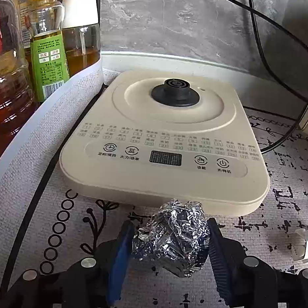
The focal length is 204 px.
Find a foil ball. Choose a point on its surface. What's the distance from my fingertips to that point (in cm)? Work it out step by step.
Where the fingertips would meet: at (167, 226), depth ≈ 13.1 cm
Foil ball: at (171, 238), depth ≈ 10.0 cm
Ahead = object depth - fingertip depth = 10.0 - 13.1 = -3.1 cm
Right of the fingertips ≈ 0.2 cm
Down from the fingertips ≈ -0.2 cm
Straight-line distance = sqrt(ahead^2 + right^2 + down^2) = sqrt((-3.1)^2 + 0.2^2 + (-0.2)^2) = 3.1 cm
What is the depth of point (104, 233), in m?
0.137
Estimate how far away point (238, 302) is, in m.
0.065
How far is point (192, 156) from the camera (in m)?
0.159
